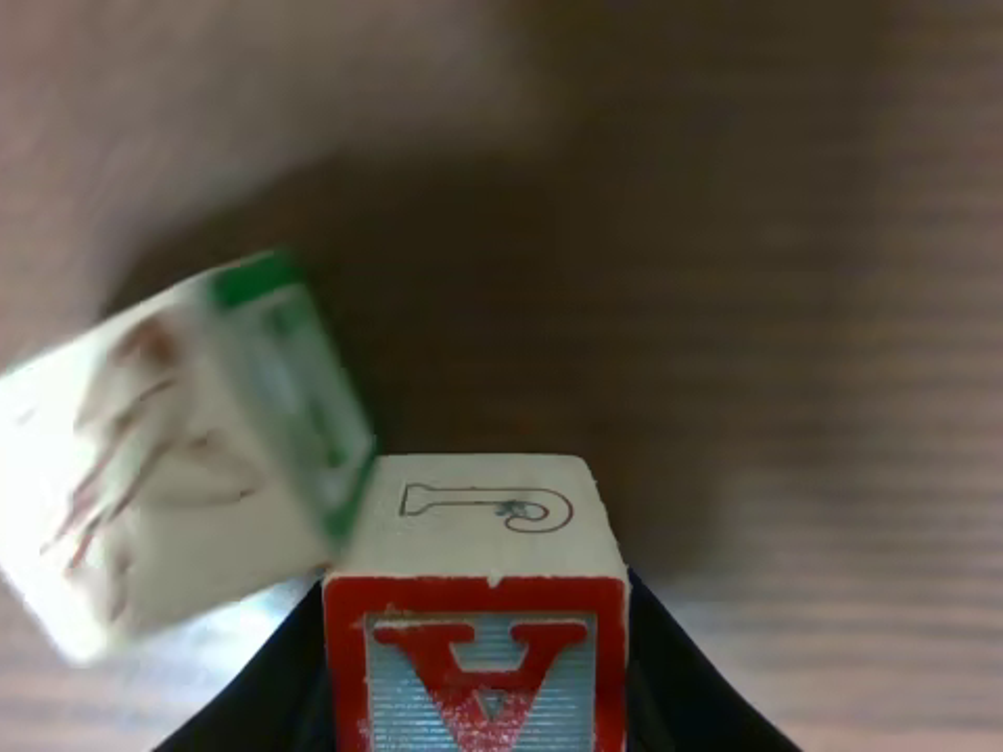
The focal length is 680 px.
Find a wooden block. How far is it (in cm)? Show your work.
Position in the image: (475, 608)
Endpoints: (324, 603), (627, 603)
Span in the image = 627 - 324 = 303 px
Real span ≈ 3.0 cm
Depth = focal length * real span / span in the image = 680 * 3.0 / 303 = 6.7 cm
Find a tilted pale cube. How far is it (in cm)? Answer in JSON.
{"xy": [164, 471], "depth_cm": 6.4}
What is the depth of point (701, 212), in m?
0.085
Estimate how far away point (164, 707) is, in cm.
10.5
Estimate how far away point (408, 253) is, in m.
0.087
